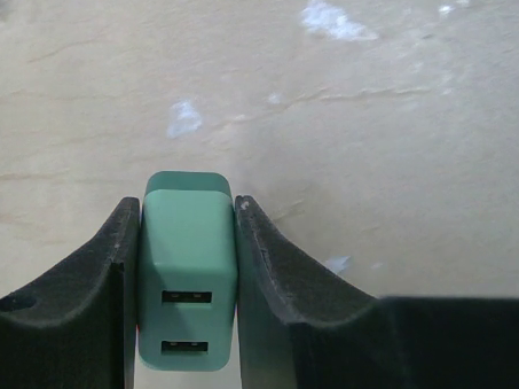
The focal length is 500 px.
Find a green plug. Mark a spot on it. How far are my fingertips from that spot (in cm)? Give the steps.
Where the fingertips would meet: at (189, 205), depth: about 15.0 cm
Green plug: at (187, 249), depth: about 11.9 cm
Ahead = object depth - fingertip depth = 11.9 - 15.0 = -3.1 cm
Right of the fingertips: about 0.0 cm
Down from the fingertips: about 0.7 cm
Straight-line distance = sqrt(ahead^2 + right^2 + down^2) = sqrt((-3.1)^2 + 0.0^2 + 0.7^2) = 3.2 cm
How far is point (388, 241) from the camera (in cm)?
16.3
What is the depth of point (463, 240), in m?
0.151
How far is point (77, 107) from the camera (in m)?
0.246
